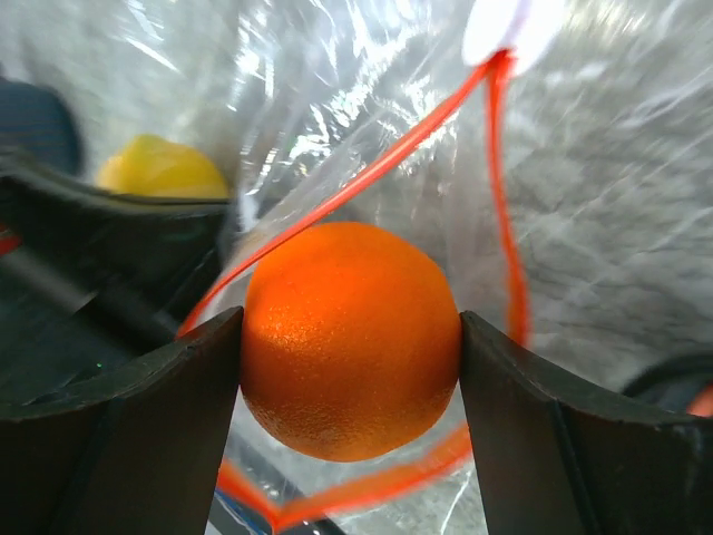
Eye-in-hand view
How far away from the viewer does the orange ball sit (mm)?
I'd estimate 118 millimeters.

For a 100 millimeters opening, is the orange ball narrow enough? Answer yes or no.
Yes

